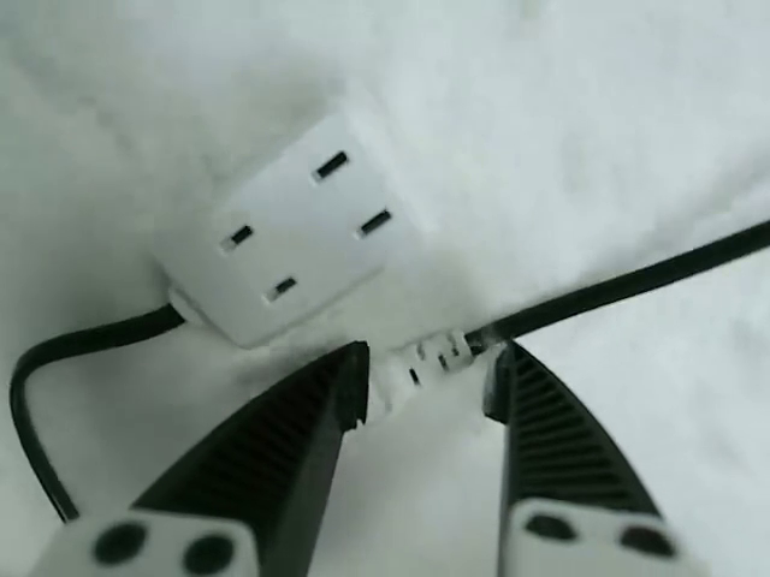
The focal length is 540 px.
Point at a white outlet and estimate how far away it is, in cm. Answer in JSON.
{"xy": [314, 222], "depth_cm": 10.8}
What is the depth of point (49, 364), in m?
0.14
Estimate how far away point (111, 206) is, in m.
0.12
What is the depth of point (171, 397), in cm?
14.1
